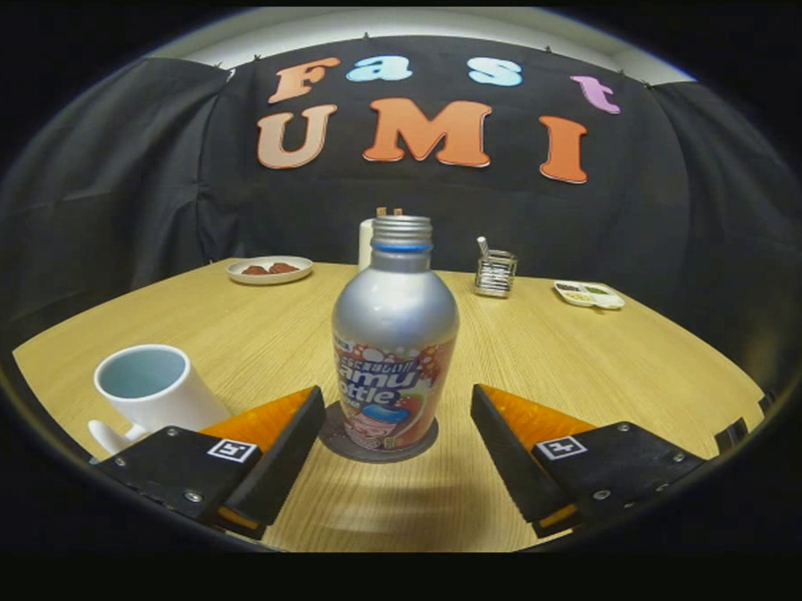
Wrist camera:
**Question:** Looking at the picture, what's the actual width of the silver bottle at (393, 338) (centimetres)?
**Answer:** 6.6

**Question:** Looking at this photo, what's the depth of the wooden table at (596, 369) (centimetres)?
**Answer:** 29.6

**Question:** Let me check the distance from the dark round coaster at (343, 440) to the small white dish at (589, 293). [centimetres]
**Answer:** 61.2

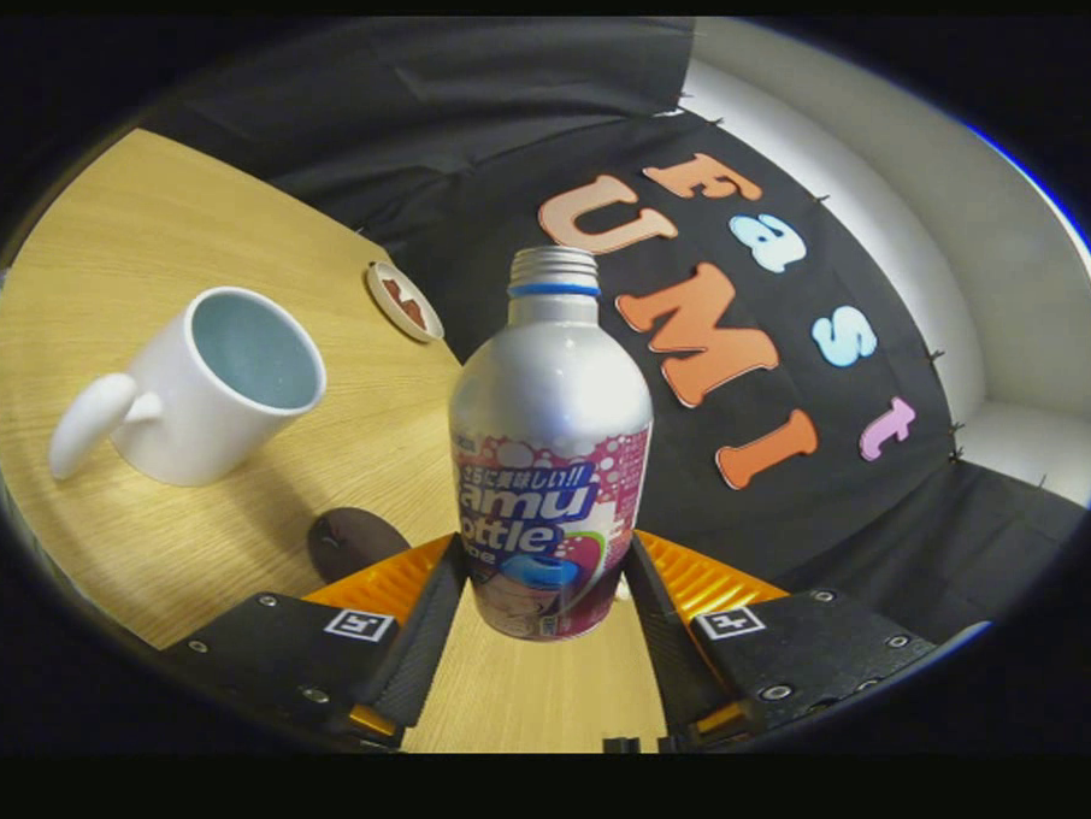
**Question:** Looking at the picture, what's the actual width of the uncapped silver bottle at (550, 458) (centimetres)?
**Answer:** 6.0

**Question:** Looking at this photo, what's the depth of the uncapped silver bottle at (550, 458) (centimetres)?
**Answer:** 10.3

